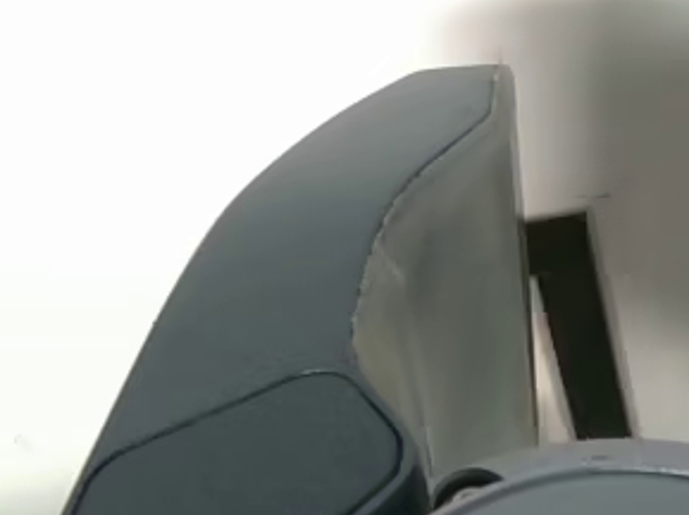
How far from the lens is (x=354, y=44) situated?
19.9 centimetres

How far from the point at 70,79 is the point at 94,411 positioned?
104 mm

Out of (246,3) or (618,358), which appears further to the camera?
(618,358)

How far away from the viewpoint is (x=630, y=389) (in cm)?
24.5

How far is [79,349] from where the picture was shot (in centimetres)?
26.7

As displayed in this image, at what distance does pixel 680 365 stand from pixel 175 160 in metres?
0.137

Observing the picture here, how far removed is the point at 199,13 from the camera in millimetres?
201

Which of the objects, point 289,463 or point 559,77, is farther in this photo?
point 559,77

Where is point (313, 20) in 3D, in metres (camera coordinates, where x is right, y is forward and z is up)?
(-0.006, 0.198, 0.050)

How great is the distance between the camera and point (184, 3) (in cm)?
20.1

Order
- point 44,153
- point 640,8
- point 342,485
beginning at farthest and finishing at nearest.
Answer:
1. point 44,153
2. point 640,8
3. point 342,485

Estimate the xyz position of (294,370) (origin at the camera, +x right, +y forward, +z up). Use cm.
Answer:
(-0.4, 7.8, -0.9)

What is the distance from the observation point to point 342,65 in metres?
0.203

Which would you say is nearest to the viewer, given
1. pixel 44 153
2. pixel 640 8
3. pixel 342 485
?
pixel 342 485

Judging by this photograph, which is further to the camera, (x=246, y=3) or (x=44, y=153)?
(x=44, y=153)

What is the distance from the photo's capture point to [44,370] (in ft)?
0.899

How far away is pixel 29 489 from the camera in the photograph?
305 millimetres

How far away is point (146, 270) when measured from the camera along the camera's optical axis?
24.7cm

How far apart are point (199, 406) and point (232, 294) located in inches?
0.48

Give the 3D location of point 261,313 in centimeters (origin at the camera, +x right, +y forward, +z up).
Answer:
(-0.7, 8.3, -0.5)

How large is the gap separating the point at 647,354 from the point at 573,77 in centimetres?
8.2

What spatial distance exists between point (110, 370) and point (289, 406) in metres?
0.204
